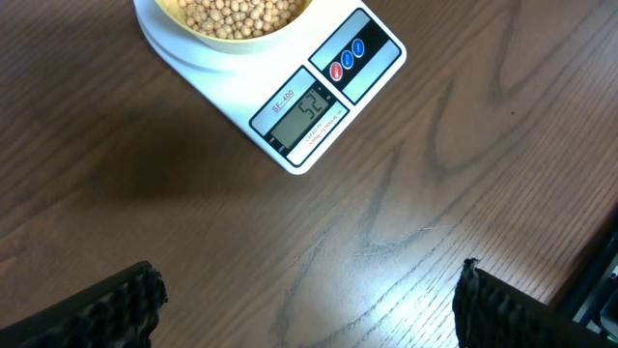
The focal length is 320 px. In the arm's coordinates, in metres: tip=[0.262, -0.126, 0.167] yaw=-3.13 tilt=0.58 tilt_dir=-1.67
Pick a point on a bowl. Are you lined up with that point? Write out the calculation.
Bowl: at (247, 46)
Where the gripper would land: (295, 238)
Gap right in the image ≈ -0.038 m
Gap up in the image ≈ 0.139 m
Image right, in the arm's axes = (cos(yaw), sin(yaw)) = (cos(-3.13), sin(-3.13)) = (-1.000, -0.012)
Image up, in the arm's axes = (-sin(yaw), cos(yaw)) = (0.012, -1.000)
Move = gap right × image right + gap up × image up = -0.038 × (-1.000, -0.012) + 0.139 × (0.012, -1.000) = (0.040, -0.139) m
New position = tip + move = (0.262, -0.126) + (0.040, -0.139) = (0.302, -0.265) m
Distance to move = √(0.040² + (-0.139)²) = 0.145 m
Lined up (within 0.02 m)? 0.145 ≥ 0.02, so no
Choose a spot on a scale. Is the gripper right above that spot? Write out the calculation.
Scale: at (293, 91)
Where the gripper would land: (295, 238)
Gap right in the image ≈ -0.005 m
Gap up in the image ≈ 0.121 m
Image right, in the arm's axes = (cos(yaw), sin(yaw)) = (cos(-3.13), sin(-3.13)) = (-1.000, -0.012)
Image up, in the arm's axes = (-sin(yaw), cos(yaw)) = (0.012, -1.000)
Move = gap right × image right + gap up × image up = -0.005 × (-1.000, -0.012) + 0.121 × (0.012, -1.000) = (0.006, -0.121) m
New position = tip + move = (0.262, -0.126) + (0.006, -0.121) = (0.268, -0.247) m
Distance to move = √(0.006² + (-0.121)²) = 0.121 m
Lined up (within 0.02 m)? 0.121 ≥ 0.02, so no
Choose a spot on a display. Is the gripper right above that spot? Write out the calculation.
Display: at (303, 115)
Where the gripper would land: (295, 238)
Gap right in the image ≈ 0.004 m
Gap up in the image ≈ 0.102 m
Image right, in the arm's axes = (cos(yaw), sin(yaw)) = (cos(-3.13), sin(-3.13)) = (-1.000, -0.012)
Image up, in the arm's axes = (-sin(yaw), cos(yaw)) = (0.012, -1.000)
Move = gap right × image right + gap up × image up = 0.004 × (-1.000, -0.012) + 0.102 × (0.012, -1.000) = (-0.003, -0.102) m
New position = tip + move = (0.262, -0.126) + (-0.003, -0.102) = (0.259, -0.228) m
Distance to move = √((-0.003)² + (-0.102)²) = 0.102 m
Lined up (within 0.02 m)? 0.102 ≥ 0.02, so no
